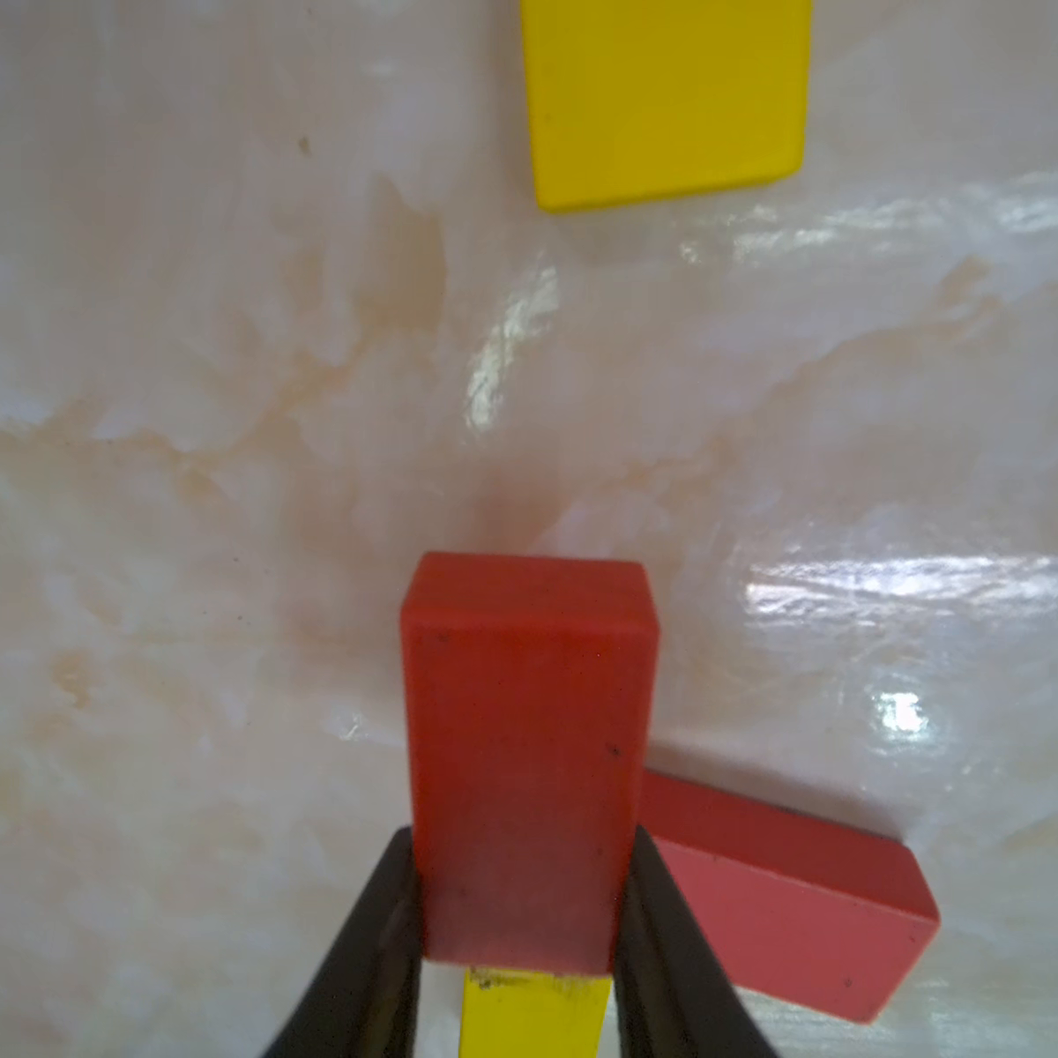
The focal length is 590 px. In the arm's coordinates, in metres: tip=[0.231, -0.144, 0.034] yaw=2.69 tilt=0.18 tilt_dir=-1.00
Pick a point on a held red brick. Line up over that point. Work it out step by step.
Held red brick: pixel (525, 724)
Where the gripper would land: (520, 854)
Offset right in the image ~ 0.002 m
Offset up in the image ~ 0.034 m
Image right, in the arm's axes = (cos(yaw), sin(yaw)) = (cos(2.69), sin(2.69)) = (-0.900, 0.436)
Image up, in the arm's axes = (-sin(yaw), cos(yaw)) = (-0.436, -0.900)
Move = offset right * image right + offset up * image up = 0.002 * (-0.900, 0.436) + 0.034 * (-0.436, -0.900) = (-0.017, -0.030) m
Goal = tip + move = (0.231, -0.144) + (-0.017, -0.030) = (0.214, -0.174) m
Length of the move = sqrt((-0.017)**2 + (-0.030)**2) = 0.034 m
Lined up before moving (within 0.02 m)? 0.034 >= 0.02, so no
